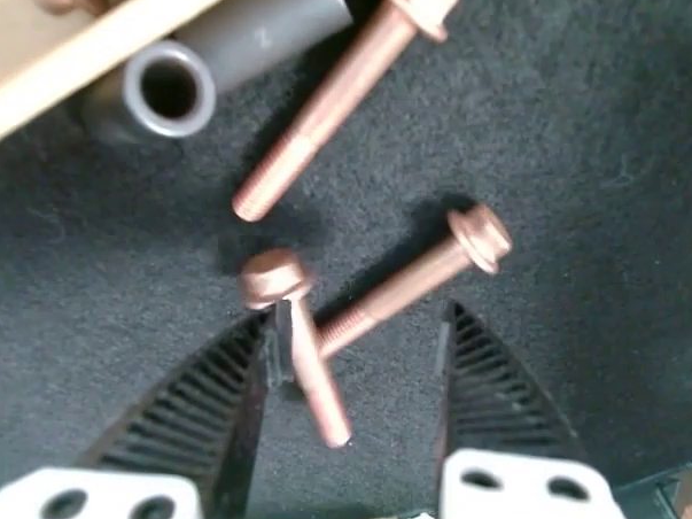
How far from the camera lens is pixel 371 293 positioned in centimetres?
17.3

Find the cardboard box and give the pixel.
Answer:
(72, 59)

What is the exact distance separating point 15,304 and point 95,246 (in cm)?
3.4

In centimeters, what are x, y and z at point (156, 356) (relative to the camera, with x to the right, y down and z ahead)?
(-6.5, 3.3, 17.9)

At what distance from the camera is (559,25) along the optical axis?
133 millimetres

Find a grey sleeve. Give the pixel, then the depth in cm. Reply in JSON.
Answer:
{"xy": [254, 35], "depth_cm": 11.4}

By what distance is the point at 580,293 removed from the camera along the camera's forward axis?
181 mm

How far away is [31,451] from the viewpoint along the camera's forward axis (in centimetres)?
19.7

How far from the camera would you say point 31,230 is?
0.495 ft

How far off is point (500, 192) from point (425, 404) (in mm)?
96

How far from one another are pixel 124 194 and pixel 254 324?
0.197ft

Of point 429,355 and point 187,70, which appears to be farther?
point 429,355

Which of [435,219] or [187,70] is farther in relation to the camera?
[435,219]

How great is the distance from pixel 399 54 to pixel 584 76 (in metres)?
0.052

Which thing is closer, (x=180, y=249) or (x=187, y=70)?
(x=187, y=70)

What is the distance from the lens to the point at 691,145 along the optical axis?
155mm

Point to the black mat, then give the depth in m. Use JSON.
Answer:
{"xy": [598, 152], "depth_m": 0.153}

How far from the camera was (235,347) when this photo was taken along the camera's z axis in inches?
4.40

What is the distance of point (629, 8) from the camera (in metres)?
0.132

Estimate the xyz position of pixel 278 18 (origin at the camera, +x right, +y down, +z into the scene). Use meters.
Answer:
(-0.015, -0.052, 0.113)
